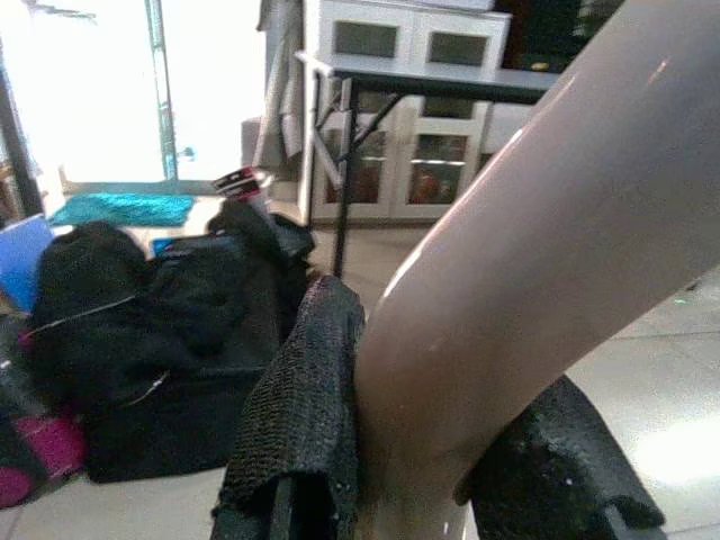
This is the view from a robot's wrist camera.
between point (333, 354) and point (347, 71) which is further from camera Point (347, 71).
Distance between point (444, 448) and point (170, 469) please About 88.8 cm.
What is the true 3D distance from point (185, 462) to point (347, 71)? About 75.3 cm.
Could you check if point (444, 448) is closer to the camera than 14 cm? Yes.
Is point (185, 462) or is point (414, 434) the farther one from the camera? Point (185, 462).
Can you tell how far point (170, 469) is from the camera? About 80.5 cm.
